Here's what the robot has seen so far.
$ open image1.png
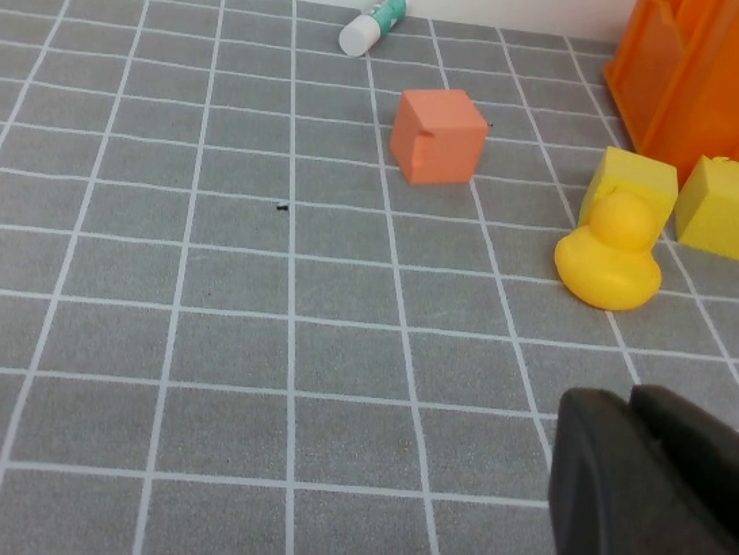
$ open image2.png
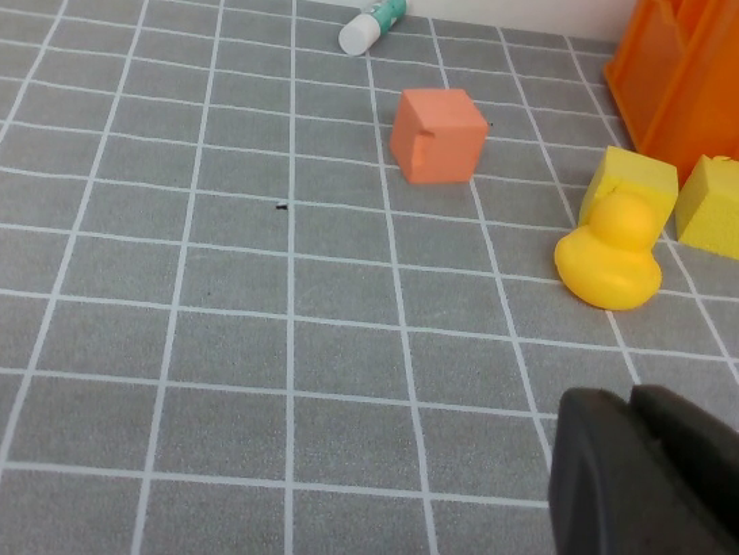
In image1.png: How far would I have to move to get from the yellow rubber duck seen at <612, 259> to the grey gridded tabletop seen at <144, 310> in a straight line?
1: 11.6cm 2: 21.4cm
2
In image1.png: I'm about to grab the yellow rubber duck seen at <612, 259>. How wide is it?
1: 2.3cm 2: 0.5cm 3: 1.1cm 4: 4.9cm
4
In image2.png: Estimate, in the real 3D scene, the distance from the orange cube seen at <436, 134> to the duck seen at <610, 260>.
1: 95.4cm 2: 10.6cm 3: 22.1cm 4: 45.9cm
2
